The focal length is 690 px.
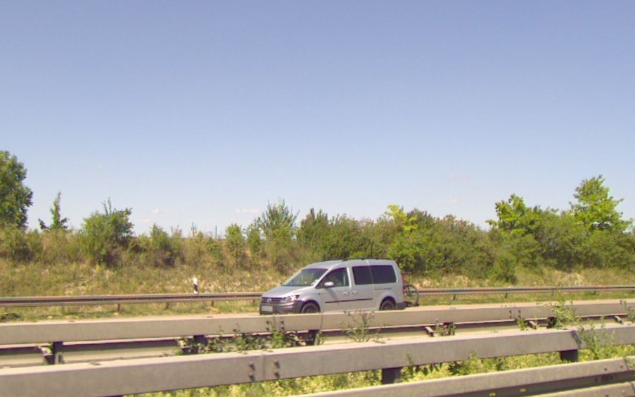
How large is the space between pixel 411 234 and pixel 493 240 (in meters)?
11.4

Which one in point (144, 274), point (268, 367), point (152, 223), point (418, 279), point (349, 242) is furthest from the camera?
point (349, 242)

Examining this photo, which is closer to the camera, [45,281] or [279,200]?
[45,281]

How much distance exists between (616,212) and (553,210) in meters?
7.21

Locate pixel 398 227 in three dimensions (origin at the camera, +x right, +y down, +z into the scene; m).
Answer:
(5.12, 1.91, 46.67)

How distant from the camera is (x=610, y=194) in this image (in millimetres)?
61470

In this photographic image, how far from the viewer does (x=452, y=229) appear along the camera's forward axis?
5002 cm

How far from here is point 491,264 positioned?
161 ft

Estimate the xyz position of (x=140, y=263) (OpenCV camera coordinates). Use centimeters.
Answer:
(-852, 303, 3251)

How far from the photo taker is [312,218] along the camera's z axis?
140 ft

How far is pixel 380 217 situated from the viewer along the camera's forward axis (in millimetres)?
46767

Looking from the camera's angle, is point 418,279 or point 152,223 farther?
point 152,223

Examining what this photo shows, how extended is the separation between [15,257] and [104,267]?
4.17 meters

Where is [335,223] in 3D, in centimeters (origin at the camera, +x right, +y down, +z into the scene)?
(100, 149, 4253)

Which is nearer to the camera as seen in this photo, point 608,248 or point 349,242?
point 349,242

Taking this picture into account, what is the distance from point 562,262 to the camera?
5575cm

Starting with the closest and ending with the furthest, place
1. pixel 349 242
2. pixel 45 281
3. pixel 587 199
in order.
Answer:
pixel 45 281, pixel 349 242, pixel 587 199

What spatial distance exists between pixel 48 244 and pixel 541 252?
38.6 metres

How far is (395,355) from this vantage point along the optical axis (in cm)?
464

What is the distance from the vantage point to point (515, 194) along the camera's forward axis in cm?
5529

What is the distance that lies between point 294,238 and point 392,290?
20905mm

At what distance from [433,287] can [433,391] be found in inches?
726

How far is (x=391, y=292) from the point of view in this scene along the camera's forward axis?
2150 cm
